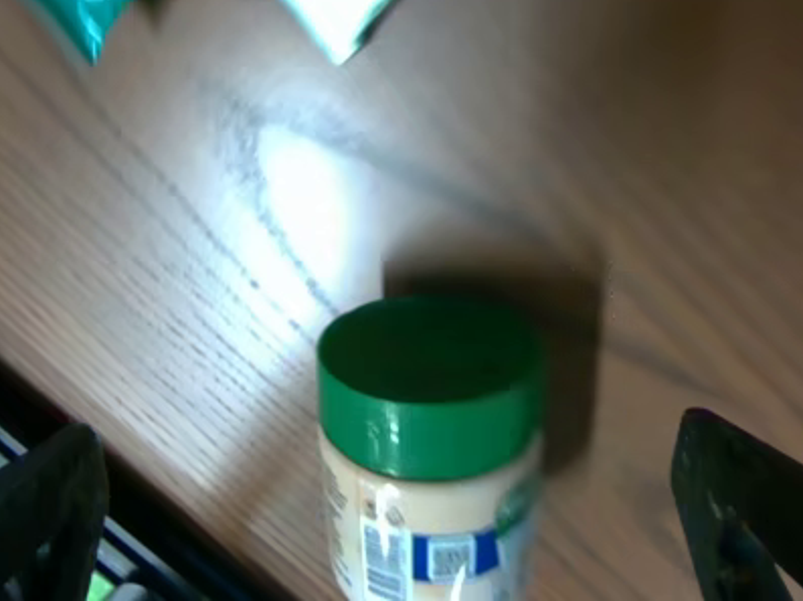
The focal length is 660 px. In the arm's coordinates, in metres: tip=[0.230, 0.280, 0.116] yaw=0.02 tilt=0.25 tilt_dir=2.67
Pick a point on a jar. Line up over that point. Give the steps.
Jar: at (429, 419)
Where the gripper would land: (463, 224)
Gap right in the image ≈ -0.001 m
Gap up in the image ≈ -0.035 m
Image right, in the arm's axes = (cos(yaw), sin(yaw)) = (cos(0.02), sin(0.02)) = (1.000, 0.020)
Image up, in the arm's axes = (-sin(yaw), cos(yaw)) = (-0.020, 1.000)
Move = gap right * image right + gap up * image up = -0.001 * (1.000, 0.020) + (-0.035) * (-0.020, 1.000) = (0.000, -0.035) m
Goal = tip + move = (0.230, 0.280) + (0.000, -0.035) = (0.230, 0.245) m
Length of the move = sqrt(0.000^2 + (-0.035)^2) = 0.035 m
Lined up before moving (within 0.02 m)? 0.035 >= 0.02, so no
